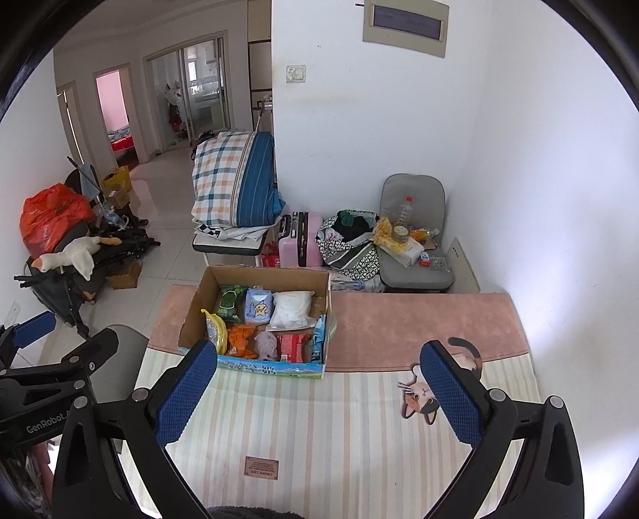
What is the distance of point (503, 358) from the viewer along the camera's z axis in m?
0.56

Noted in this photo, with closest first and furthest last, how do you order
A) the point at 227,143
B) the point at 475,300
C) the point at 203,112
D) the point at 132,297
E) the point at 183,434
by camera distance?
the point at 183,434
the point at 475,300
the point at 227,143
the point at 132,297
the point at 203,112

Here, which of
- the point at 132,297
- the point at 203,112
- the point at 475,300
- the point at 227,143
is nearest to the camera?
the point at 475,300

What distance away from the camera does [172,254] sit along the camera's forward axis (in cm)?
183.7

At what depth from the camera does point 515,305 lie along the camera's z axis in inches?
27.15

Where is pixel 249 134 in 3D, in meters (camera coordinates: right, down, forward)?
(-0.401, -0.814, 1.266)

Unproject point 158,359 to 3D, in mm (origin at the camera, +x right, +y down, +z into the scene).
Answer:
(-442, 245, 552)

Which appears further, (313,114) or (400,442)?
(313,114)

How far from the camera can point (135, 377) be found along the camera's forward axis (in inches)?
20.46

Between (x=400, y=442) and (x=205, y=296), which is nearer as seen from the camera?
(x=400, y=442)

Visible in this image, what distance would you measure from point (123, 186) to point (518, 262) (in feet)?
8.94

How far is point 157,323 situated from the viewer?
62.8 cm

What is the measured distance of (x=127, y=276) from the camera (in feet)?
5.01

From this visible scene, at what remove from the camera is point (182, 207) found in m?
2.33

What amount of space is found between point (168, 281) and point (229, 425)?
154.1 centimetres

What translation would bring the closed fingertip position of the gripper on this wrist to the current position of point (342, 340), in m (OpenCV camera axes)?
(0.063, 0.145, 0.497)

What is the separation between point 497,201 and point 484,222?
13.5 centimetres

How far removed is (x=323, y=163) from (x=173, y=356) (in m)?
1.10

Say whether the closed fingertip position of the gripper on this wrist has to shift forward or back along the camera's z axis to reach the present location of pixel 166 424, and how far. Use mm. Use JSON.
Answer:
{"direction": "back", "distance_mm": 69}

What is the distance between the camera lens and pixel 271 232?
1386 millimetres

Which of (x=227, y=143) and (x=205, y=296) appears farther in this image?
(x=227, y=143)

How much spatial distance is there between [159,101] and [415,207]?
195.40 inches

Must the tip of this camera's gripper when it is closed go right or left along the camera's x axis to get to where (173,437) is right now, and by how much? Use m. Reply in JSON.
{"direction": "left", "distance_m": 0.052}

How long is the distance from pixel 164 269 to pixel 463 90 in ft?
7.61

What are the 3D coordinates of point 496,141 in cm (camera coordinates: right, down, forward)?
(77.0, -56.0, 73.8)

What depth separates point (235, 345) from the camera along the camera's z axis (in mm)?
557

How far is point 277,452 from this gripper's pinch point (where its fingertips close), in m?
0.48
